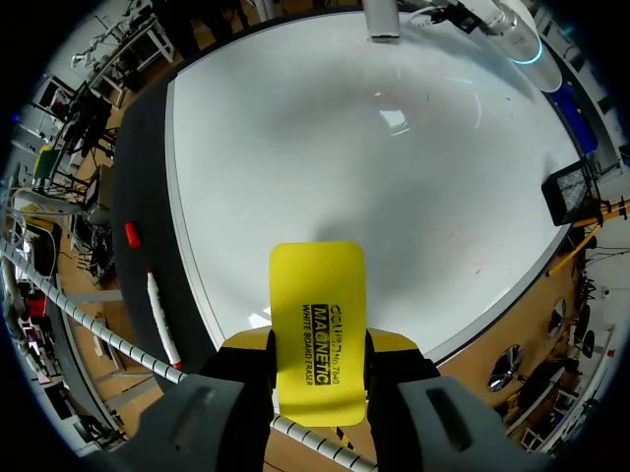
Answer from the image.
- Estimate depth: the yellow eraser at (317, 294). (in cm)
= 9.5
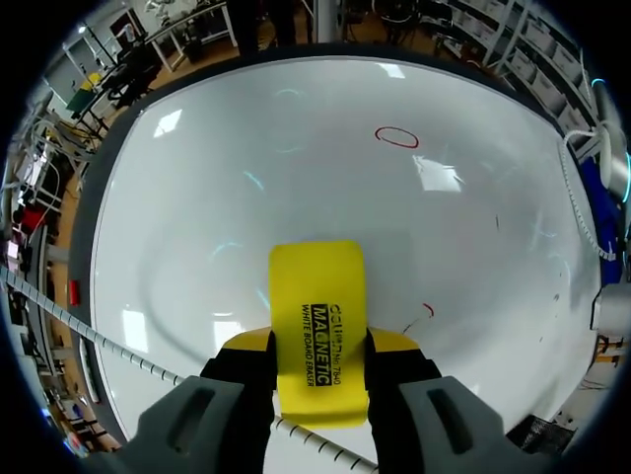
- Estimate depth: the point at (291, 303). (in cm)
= 9.3
